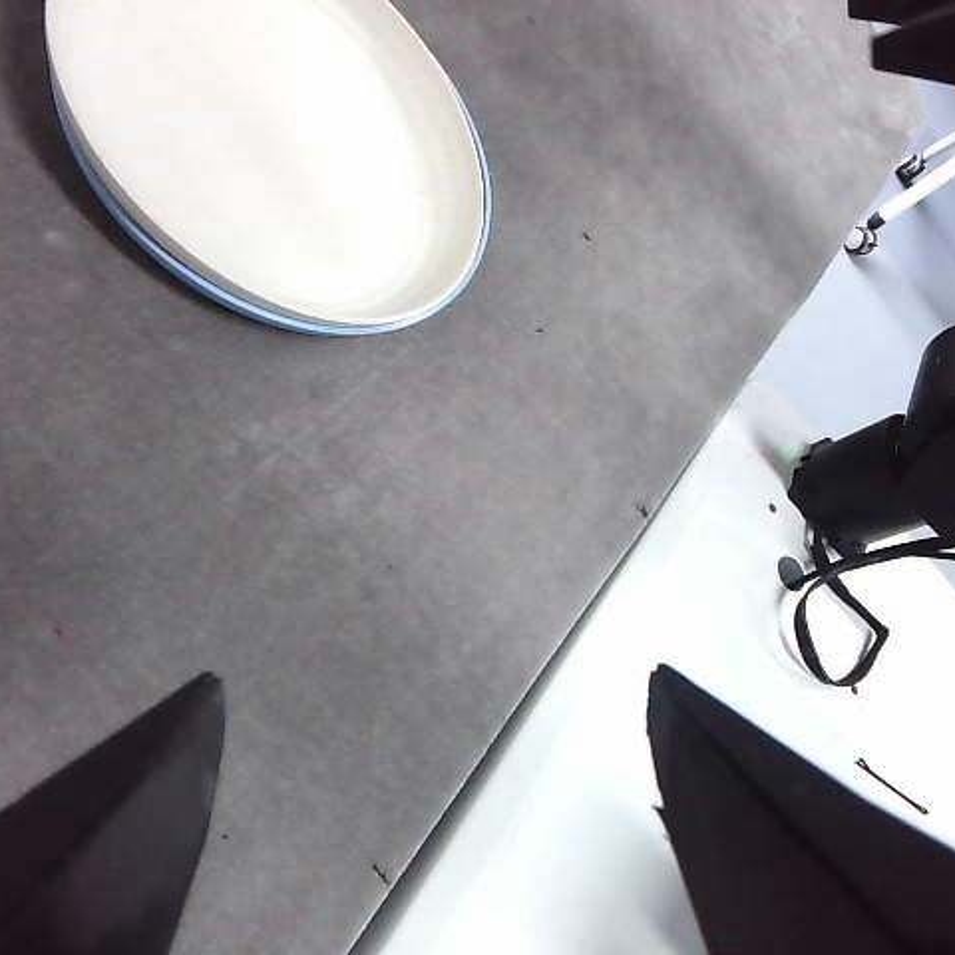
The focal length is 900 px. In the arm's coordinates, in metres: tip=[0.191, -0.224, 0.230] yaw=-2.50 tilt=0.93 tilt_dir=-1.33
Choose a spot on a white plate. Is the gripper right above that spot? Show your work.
White plate: at (267, 150)
Where the gripper would land: (141, 841)
Offset right in the picture: about 0.011 m
Offset up in the picture: about 0.287 m
Picture right, in the arm's axes = (cos(yaw), sin(yaw)) = (cos(-2.50), sin(-2.50)) = (-0.801, -0.598)
Picture up, in the arm's axes = (-sin(yaw), cos(yaw)) = (0.598, -0.801)
Move = offset right * picture right + offset up * picture up = 0.011 * (-0.801, -0.598) + 0.287 * (0.598, -0.801) = (0.163, -0.236) m
New position = tip + move = (0.191, -0.224) + (0.163, -0.236) = (0.354, -0.460) m
Length of the move = sqrt(0.163^2 + (-0.236)^2) = 0.287 m
Lined up (within 0.02 m)? 0.287 >= 0.02, so no
